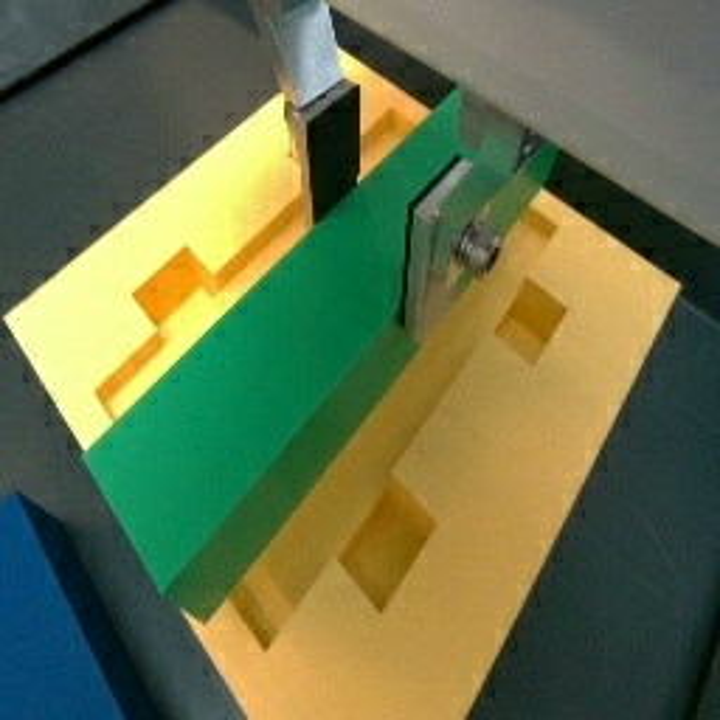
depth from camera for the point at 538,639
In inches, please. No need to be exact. 8 in
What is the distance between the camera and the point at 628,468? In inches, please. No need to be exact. 9 in
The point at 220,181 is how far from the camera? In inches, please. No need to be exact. 9 in
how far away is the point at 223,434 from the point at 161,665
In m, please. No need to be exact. 0.13 m
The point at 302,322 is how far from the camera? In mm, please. 126 mm
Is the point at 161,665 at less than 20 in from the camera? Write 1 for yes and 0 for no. 1
